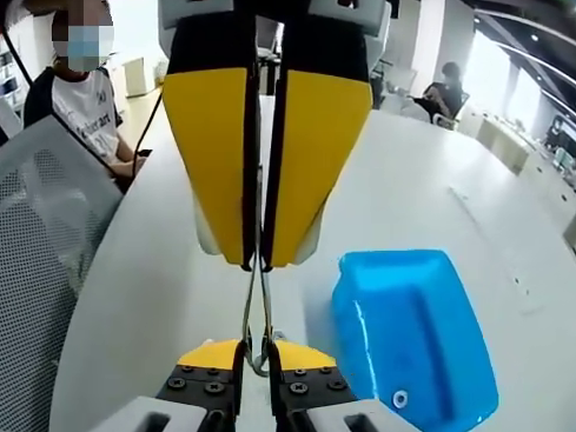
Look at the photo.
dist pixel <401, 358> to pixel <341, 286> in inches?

3.6

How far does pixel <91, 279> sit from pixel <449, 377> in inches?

14.5

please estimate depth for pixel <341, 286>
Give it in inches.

7.8

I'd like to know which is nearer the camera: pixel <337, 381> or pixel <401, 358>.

pixel <337, 381>

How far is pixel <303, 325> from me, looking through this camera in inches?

7.8

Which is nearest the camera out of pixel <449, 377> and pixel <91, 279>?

pixel <449, 377>

